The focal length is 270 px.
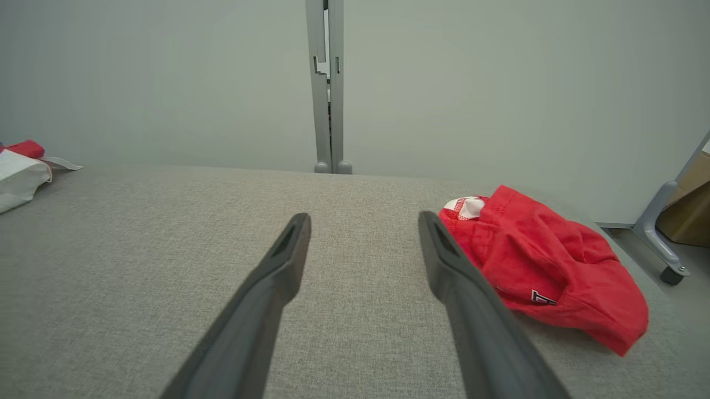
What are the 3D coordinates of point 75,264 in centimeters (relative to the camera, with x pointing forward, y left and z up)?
(25.4, 27.2, -6.5)

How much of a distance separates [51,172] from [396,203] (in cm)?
53.2

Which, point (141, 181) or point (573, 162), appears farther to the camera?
point (573, 162)

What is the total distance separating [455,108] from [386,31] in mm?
189

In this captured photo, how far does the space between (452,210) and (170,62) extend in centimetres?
58.1

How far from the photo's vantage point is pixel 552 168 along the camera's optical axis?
1.830 ft

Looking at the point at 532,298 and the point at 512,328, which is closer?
the point at 512,328

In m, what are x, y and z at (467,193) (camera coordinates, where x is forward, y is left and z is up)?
(0.393, -0.163, 0.006)

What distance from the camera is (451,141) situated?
562 mm

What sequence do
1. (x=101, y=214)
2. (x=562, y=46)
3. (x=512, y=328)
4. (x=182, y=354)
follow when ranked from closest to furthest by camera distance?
(x=512, y=328)
(x=182, y=354)
(x=101, y=214)
(x=562, y=46)

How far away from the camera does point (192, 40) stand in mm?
492

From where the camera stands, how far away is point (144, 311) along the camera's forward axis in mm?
217

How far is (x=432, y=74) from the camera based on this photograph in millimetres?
498

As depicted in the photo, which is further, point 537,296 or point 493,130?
point 493,130

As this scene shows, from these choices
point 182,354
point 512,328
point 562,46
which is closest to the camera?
point 512,328

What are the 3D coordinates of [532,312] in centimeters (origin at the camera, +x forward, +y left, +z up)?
(21.2, -14.0, -9.1)

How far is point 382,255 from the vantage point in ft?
0.912

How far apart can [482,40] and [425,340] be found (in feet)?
1.556

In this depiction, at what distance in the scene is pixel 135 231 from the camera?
0.964ft

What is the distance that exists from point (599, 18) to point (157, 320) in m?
0.720

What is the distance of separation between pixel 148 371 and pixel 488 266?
0.839ft

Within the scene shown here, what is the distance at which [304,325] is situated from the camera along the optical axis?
0.213 meters

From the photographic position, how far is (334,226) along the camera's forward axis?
0.312 metres
